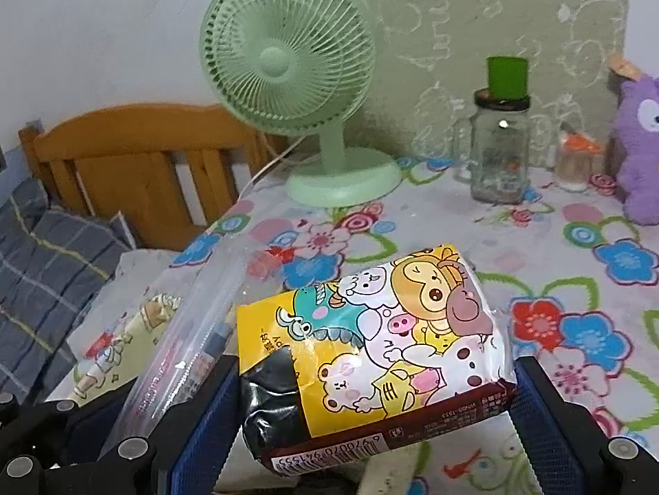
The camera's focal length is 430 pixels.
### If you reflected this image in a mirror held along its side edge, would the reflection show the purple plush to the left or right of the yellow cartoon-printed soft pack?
left

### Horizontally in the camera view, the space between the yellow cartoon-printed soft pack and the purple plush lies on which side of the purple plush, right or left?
left

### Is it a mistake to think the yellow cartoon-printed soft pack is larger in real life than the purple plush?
yes

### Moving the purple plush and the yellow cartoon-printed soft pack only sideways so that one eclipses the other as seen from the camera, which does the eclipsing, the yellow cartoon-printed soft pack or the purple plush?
the yellow cartoon-printed soft pack

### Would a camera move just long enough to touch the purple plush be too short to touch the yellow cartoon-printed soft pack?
no

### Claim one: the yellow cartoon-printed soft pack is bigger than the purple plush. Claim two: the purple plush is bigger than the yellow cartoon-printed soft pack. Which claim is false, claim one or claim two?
claim one

